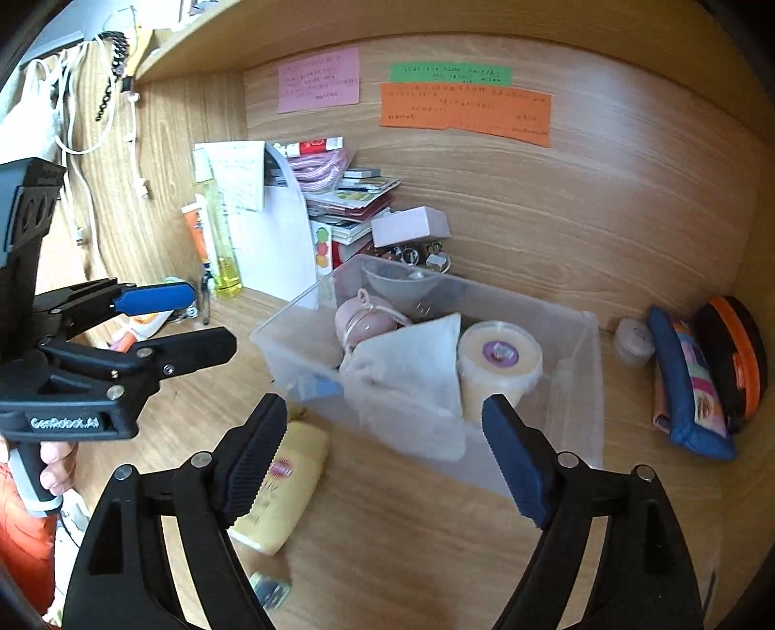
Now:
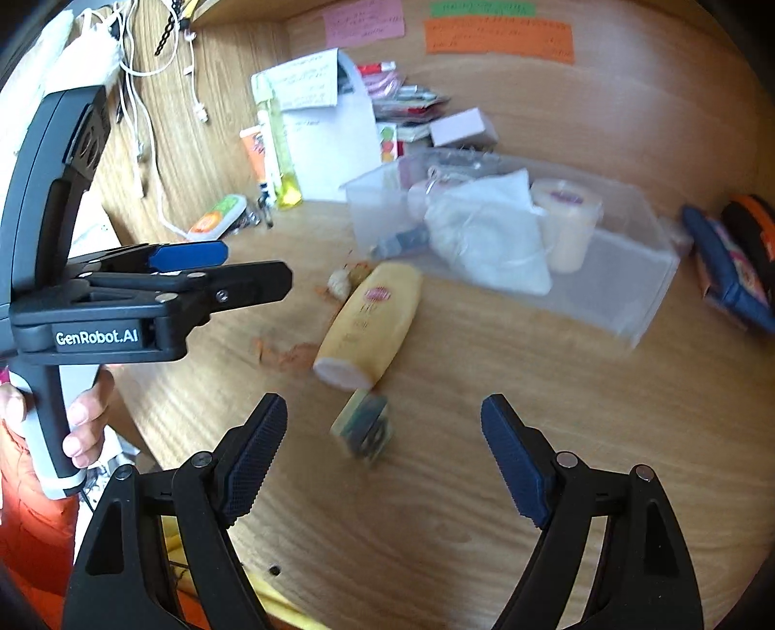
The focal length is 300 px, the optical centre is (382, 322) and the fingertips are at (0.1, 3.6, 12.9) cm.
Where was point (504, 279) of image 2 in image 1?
[413, 447]
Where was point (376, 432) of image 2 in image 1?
[273, 599]
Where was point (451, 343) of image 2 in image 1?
[350, 513]
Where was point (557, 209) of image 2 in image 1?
[482, 377]
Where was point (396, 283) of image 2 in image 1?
[300, 456]
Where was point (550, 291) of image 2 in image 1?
[462, 457]
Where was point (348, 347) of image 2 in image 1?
[249, 527]
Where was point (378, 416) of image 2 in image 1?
[273, 591]
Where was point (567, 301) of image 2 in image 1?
[478, 469]
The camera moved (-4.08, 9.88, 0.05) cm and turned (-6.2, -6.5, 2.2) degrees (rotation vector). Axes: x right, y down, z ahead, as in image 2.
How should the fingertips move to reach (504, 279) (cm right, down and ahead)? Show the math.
Same point in image 1: (413, 447)
Lens distortion: too large to triangulate
Depth by eye ~ 20.6 cm
Right of the camera ~ 8.9 cm
Down from the camera ~ -3.1 cm
From the fingertips = (right, down, depth) - fingertips = (8.9, -3.1, 20.6) - (0.1, 3.6, 12.9) = (8.8, -6.7, 7.7) cm
Between the fingers? no
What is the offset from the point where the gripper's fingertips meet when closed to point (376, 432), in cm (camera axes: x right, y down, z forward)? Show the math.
Same point in image 1: (273, 599)
Lens distortion: too large to triangulate
Depth by eye ~ 13.0 cm
Right of the camera ~ -0.3 cm
Down from the camera ~ 5.0 cm
From the fingertips = (right, down, depth) - fingertips = (-0.3, 5.0, 13.0) - (0.1, 3.6, 12.9) = (-0.4, 1.4, 0.1) cm
Between the fingers? maybe
